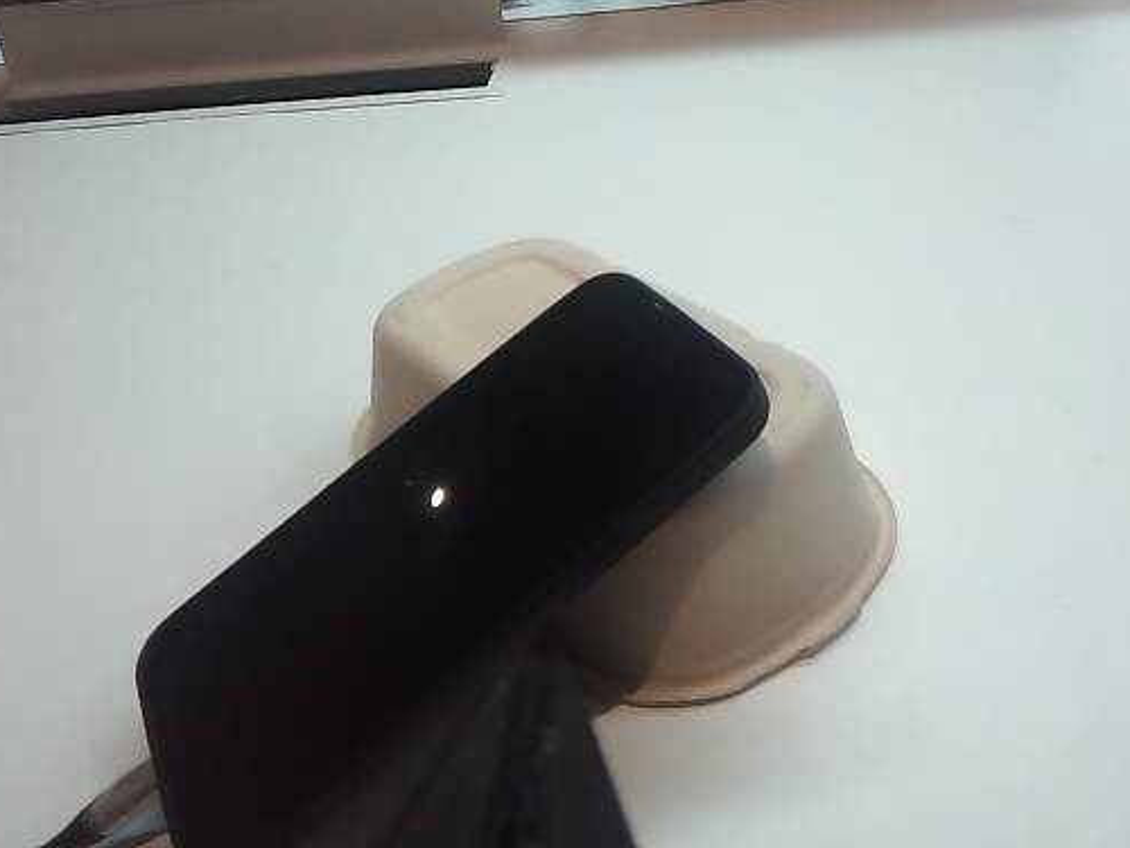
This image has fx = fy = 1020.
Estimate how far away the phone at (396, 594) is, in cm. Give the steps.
Real size ≈ 16.1 cm
Endpoints: (161, 791), (708, 335)
Size in pixels = √((708 - 161)² + (791 - 335)²) = 712 px
Depth = focal length × real size / size in pixels = 1020 × 16.1 / 712 = 23.1 cm
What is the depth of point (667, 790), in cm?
23.9
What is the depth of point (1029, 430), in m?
0.33
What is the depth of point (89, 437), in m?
0.38
